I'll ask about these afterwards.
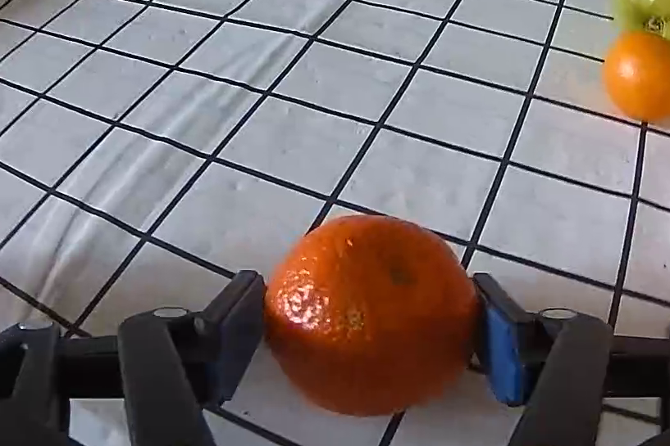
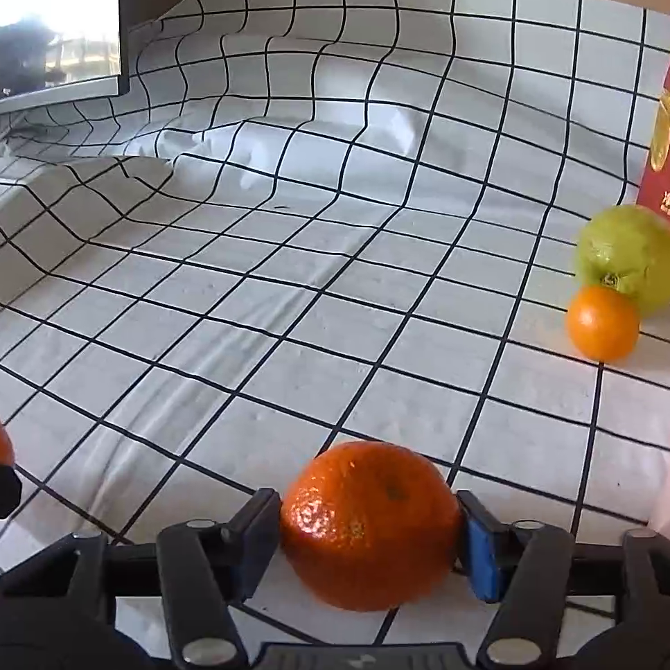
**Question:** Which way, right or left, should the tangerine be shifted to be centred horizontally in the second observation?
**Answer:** left

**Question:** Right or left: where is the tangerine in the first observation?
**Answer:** right

